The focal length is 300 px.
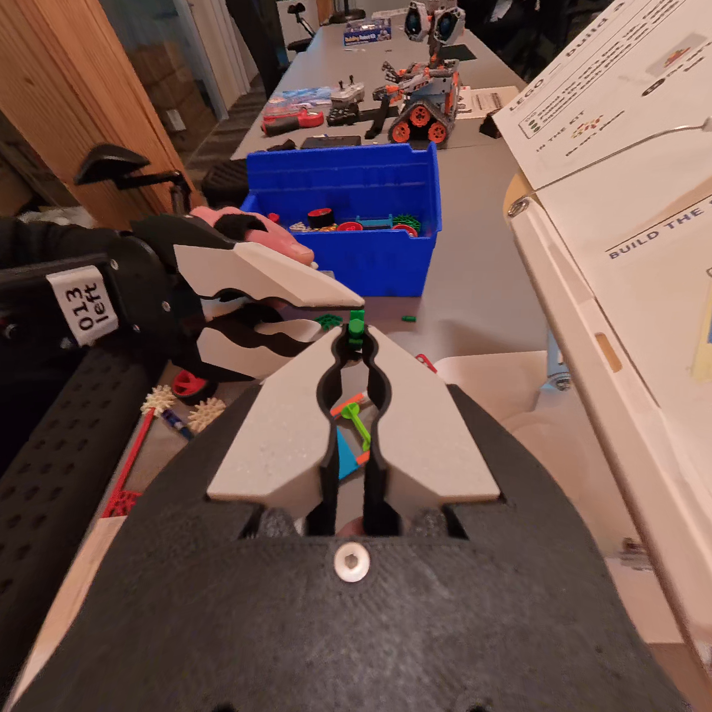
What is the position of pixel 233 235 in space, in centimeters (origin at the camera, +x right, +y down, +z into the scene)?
(-6.5, -6.4, 15.8)

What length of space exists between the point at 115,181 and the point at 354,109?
1.909 ft

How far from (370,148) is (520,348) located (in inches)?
13.50

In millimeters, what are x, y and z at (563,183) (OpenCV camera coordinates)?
(123, -103, 178)

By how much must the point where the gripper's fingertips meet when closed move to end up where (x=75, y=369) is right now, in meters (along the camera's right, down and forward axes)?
(-0.340, 0.031, 0.209)

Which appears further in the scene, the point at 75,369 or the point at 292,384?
the point at 75,369

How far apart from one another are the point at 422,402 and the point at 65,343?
0.188 metres

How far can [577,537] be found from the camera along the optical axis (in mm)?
57

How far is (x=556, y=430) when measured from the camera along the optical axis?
0.859 ft

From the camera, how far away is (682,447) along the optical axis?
99 mm

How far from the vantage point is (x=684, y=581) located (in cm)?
7.6

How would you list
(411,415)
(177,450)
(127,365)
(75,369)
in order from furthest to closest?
(75,369) > (127,365) > (177,450) > (411,415)

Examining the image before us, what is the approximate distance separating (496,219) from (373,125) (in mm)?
458

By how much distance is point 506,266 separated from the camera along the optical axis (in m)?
0.404

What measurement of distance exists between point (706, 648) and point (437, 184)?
381 mm

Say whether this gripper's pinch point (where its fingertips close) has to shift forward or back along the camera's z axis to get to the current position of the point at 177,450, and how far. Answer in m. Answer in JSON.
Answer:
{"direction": "forward", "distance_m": 0.144}

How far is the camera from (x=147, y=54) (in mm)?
2777

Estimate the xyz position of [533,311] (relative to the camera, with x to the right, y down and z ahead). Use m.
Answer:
(0.211, -0.053, 0.354)

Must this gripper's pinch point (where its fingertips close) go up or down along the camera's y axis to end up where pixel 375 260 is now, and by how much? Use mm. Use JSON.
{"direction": "up", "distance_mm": 93}

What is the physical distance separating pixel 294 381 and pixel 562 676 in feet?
0.265

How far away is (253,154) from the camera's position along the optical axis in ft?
1.480

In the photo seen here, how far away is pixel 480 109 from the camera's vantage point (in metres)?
0.734

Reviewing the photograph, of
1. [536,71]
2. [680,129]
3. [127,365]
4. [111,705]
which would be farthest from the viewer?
[536,71]

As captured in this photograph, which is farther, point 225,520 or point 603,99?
point 603,99

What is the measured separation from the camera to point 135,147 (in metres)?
0.587

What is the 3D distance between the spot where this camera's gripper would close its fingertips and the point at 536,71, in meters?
2.875

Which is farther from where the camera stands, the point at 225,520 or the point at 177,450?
the point at 177,450
